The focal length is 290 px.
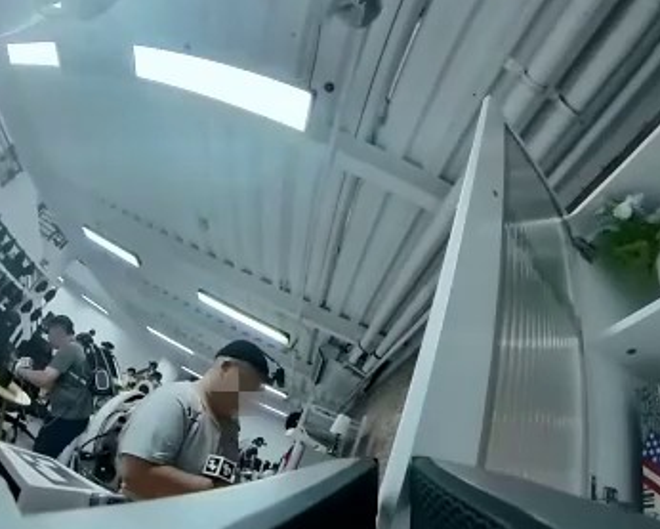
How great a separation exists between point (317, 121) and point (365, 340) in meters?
1.757

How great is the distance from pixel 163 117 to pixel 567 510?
2882 millimetres

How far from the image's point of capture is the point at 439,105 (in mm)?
1356

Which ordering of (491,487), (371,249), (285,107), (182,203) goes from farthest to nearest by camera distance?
1. (182,203)
2. (371,249)
3. (285,107)
4. (491,487)

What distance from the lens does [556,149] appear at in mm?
889

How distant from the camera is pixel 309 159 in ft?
6.406

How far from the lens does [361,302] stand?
283.1 cm

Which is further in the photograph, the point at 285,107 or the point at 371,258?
the point at 371,258

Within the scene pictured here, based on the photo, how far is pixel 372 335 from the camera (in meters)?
2.374

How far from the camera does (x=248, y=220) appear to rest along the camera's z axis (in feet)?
8.747

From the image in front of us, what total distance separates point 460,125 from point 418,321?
128.4cm

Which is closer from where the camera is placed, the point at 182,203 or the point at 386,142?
the point at 386,142

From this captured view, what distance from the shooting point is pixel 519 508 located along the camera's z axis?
0.156ft

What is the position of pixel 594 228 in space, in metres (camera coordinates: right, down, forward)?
(0.494, -0.096, 0.416)

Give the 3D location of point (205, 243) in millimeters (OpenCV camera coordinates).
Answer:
(-1390, -257, 3265)

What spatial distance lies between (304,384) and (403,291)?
3.366 metres

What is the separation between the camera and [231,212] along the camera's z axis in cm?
269.5

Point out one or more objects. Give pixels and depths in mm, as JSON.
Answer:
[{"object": "potted plant", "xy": [639, 233], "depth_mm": 330}]
